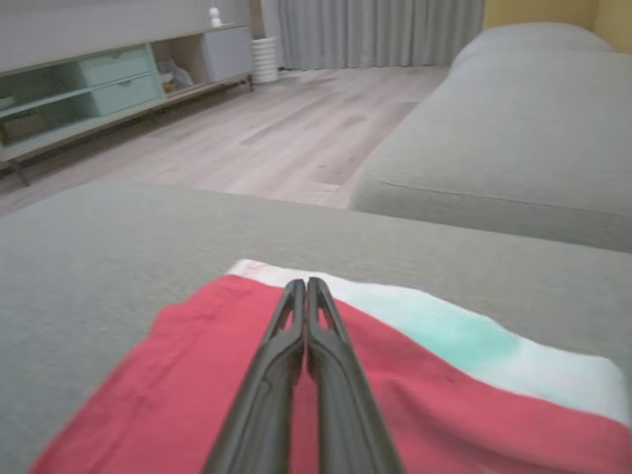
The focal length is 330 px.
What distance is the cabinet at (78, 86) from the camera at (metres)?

1.72

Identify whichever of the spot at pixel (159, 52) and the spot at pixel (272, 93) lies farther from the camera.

spot at pixel (272, 93)

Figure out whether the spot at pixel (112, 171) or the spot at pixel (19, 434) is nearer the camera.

spot at pixel (19, 434)

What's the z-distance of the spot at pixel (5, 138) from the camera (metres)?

1.53

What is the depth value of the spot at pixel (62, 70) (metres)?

1.69

